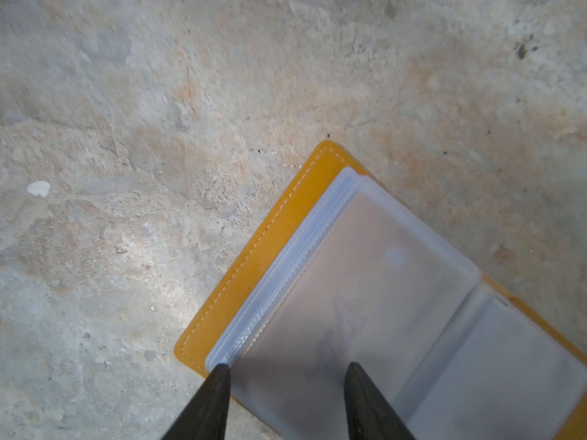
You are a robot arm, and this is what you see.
The distance separating the credit cards seen at (x=370, y=274) and the card holder seen at (x=267, y=244) is roughly 4.3 centimetres.
The credit cards seen at (x=370, y=274) and the point at (x=504, y=88) differ in depth, and the closer of them is the credit cards seen at (x=370, y=274).
The 3D distance between the point at (x=110, y=351) and the point at (x=314, y=397) comes to 8.9 centimetres.
